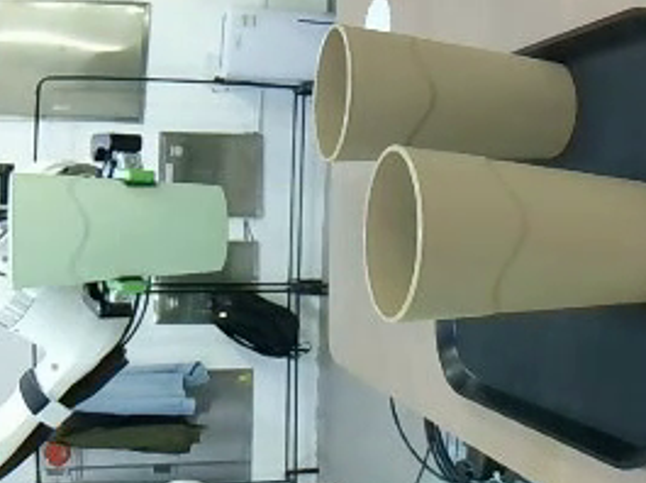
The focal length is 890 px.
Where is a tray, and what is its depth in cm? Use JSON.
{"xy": [596, 379], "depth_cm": 54.4}
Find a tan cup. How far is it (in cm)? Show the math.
Position in the image: (471, 237)
Edges: (525, 164), (525, 311)
Apparent span = 311 - 164 = 147 px
Physical span ≈ 7.2 cm
Depth = focal length × physical span / apparent span = 890 × 7.2 / 147 = 43.6 cm
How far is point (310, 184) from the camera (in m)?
4.226
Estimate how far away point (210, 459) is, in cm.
416.7
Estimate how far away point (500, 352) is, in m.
0.674
